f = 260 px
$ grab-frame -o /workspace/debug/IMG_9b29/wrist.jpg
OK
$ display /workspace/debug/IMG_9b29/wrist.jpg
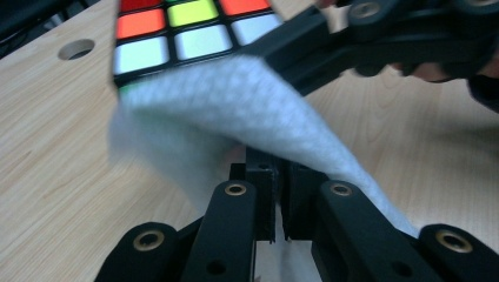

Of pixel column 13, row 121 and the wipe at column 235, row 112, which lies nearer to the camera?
the wipe at column 235, row 112
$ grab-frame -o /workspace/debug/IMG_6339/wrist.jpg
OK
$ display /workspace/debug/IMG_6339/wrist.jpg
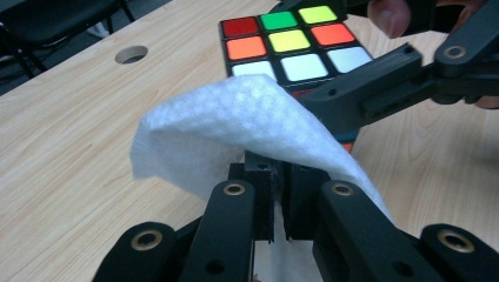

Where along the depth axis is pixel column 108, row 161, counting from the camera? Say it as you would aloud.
twenty-six centimetres
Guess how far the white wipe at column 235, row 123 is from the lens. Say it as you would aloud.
seven centimetres
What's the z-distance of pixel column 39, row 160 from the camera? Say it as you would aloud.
twenty-six centimetres
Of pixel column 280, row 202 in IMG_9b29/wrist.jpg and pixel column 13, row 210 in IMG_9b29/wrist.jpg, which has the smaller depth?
pixel column 280, row 202 in IMG_9b29/wrist.jpg
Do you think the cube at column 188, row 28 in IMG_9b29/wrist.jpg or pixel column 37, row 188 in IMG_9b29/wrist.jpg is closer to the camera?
the cube at column 188, row 28 in IMG_9b29/wrist.jpg
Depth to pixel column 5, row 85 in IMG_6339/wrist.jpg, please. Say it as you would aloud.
one hundred forty-four centimetres
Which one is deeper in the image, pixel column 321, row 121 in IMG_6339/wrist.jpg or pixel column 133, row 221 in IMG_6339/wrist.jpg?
pixel column 133, row 221 in IMG_6339/wrist.jpg
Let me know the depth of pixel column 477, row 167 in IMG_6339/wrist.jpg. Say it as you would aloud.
twenty-two centimetres
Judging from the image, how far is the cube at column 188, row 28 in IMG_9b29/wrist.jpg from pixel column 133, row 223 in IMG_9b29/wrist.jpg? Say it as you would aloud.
seventeen centimetres
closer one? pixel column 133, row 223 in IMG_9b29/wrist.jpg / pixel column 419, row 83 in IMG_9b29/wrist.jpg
pixel column 133, row 223 in IMG_9b29/wrist.jpg
